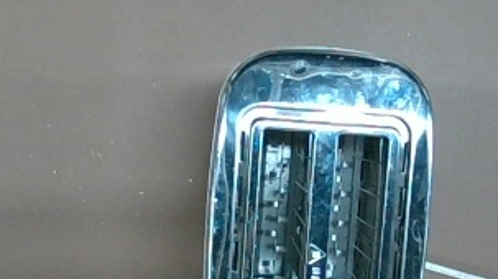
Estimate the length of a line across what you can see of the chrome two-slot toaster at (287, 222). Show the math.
True size: about 15.3 cm
Opposite edges: (208, 220), (426, 228)
Apparent size = sqrt((426 - 208)^2 + (228 - 220)^2) = 218 px
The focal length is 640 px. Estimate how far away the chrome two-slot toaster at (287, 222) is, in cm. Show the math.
Depth = focal length * true size / apparent size = 640 * 15.3 / 218 = 44.9 cm
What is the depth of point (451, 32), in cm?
61.2
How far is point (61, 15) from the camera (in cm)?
59.8
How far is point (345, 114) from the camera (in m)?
0.431
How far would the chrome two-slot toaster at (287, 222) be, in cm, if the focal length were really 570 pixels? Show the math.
Depth = focal length * true size / apparent size = 570 * 15.3 / 218 = 40.0 cm
